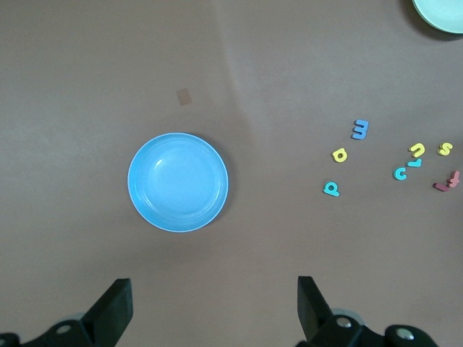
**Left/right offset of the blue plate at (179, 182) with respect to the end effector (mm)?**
100 millimeters left, roughly.

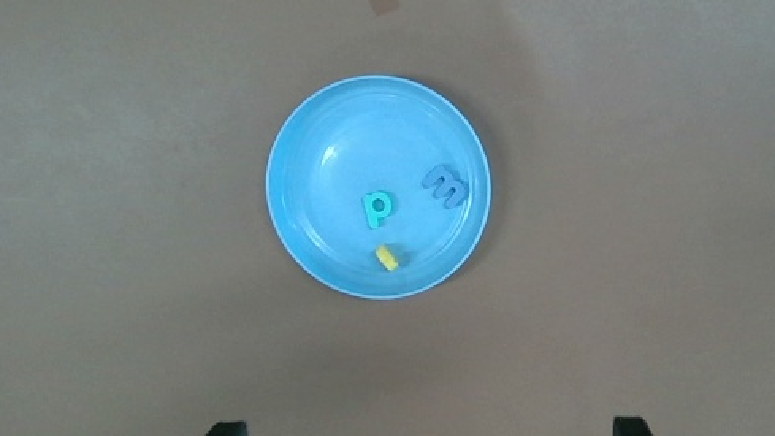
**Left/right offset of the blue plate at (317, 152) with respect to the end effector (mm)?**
130 millimeters left, roughly.

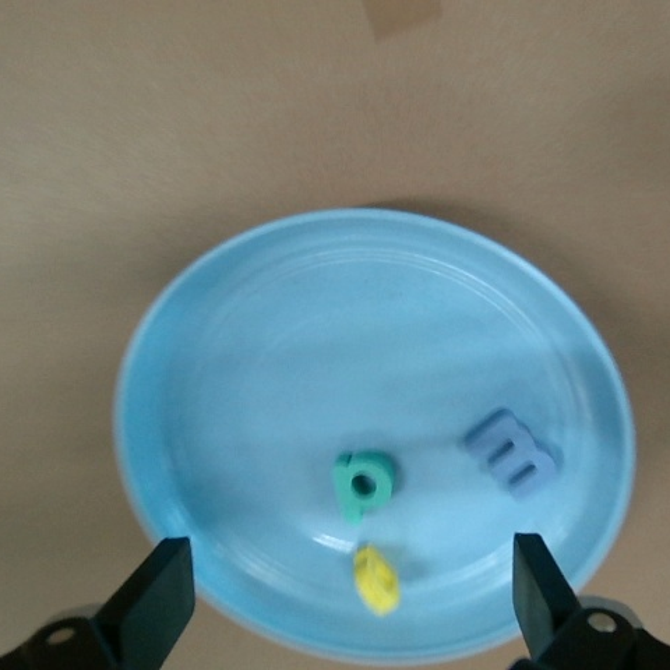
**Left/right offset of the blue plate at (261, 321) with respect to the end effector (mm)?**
40 millimeters left, roughly.

